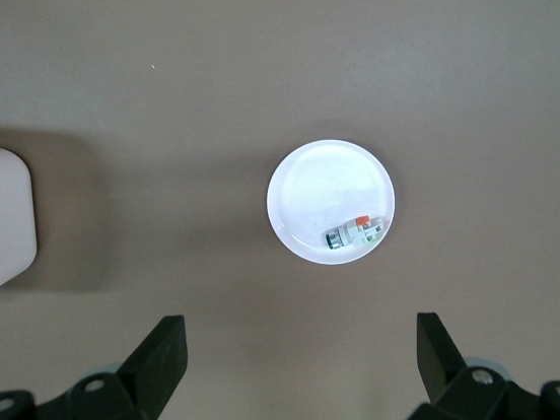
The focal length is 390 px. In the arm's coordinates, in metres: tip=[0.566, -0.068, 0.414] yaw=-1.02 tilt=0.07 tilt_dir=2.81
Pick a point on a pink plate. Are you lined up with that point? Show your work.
Pink plate: at (325, 187)
Spot straight below the gripper: (332, 173)
Gap right in the image ≈ -0.012 m
Gap up in the image ≈ -0.021 m
Image right, in the arm's axes = (cos(yaw), sin(yaw)) = (cos(-1.02), sin(-1.02)) = (0.523, -0.852)
Image up, in the arm's axes = (-sin(yaw), cos(yaw)) = (0.852, 0.523)
Move = gap right · image right + gap up · image up = -0.012 · (0.523, -0.852) + (-0.021) · (0.852, 0.523) = (-0.024, -0.001) m
Goal = tip + move = (0.566, -0.068) + (-0.024, -0.001) = (0.542, -0.069) m
Length of the move = √((-0.024)² + (-0.001)²) = 0.024 m
Lined up (within 0.02 m)? 0.024 ≥ 0.02, so no
